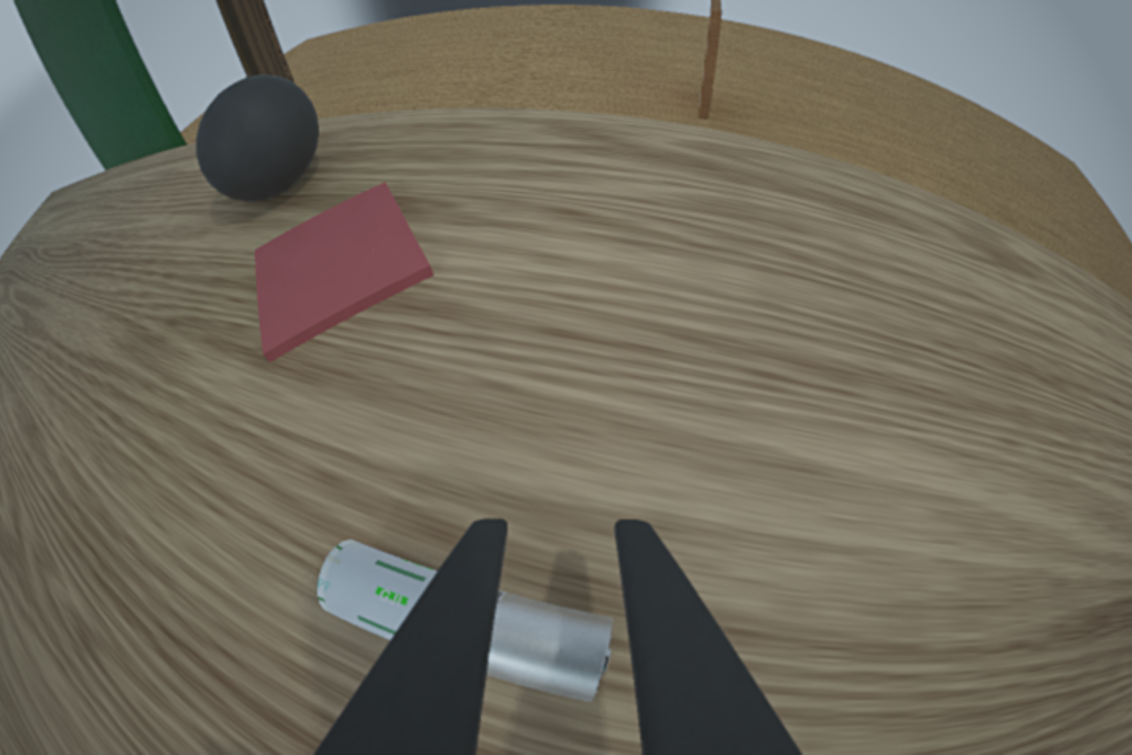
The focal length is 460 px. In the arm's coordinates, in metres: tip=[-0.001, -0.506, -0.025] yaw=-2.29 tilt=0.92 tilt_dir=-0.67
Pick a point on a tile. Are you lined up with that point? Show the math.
Tile: at (334, 269)
Spot straight below the gripper: (569, 556)
Gap right in the image ~ -0.096 m
Gap up in the image ~ 0.106 m
Image right, in the arm's axes = (cos(yaw), sin(yaw)) = (cos(-2.29), sin(-2.29)) = (-0.659, -0.752)
Image up, in the arm's axes = (-sin(yaw), cos(yaw)) = (0.752, -0.659)
Move = gap right * image right + gap up * image up = -0.096 * (-0.659, -0.752) + 0.106 * (0.752, -0.659) = (0.143, 0.002) m
New position = tip + move = (-0.001, -0.506) + (0.143, 0.002) = (0.142, -0.504) m
Length of the move = sqrt(0.143**2 + 0.002**2) = 0.143 m
Lined up (within 0.02 m)? 0.143 >= 0.02, so no
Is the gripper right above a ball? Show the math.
Ball: at (257, 137)
Spot straight below the gripper: (569, 556)
Gap right in the image ~ -0.149 m
Gap up in the image ~ 0.166 m
Image right, in the arm's axes = (cos(yaw), sin(yaw)) = (cos(-2.29), sin(-2.29)) = (-0.659, -0.752)
Image up, in the arm's axes = (-sin(yaw), cos(yaw)) = (0.752, -0.659)
Move = gap right * image right + gap up * image up = -0.149 * (-0.659, -0.752) + 0.166 * (0.752, -0.659) = (0.223, 0.003) m
New position = tip + move = (-0.001, -0.506) + (0.223, 0.003) = (0.222, -0.503) m
Length of the move = sqrt(0.223**2 + 0.003**2) = 0.223 m
Lined up (within 0.02 m)? 0.223 >= 0.02, so no
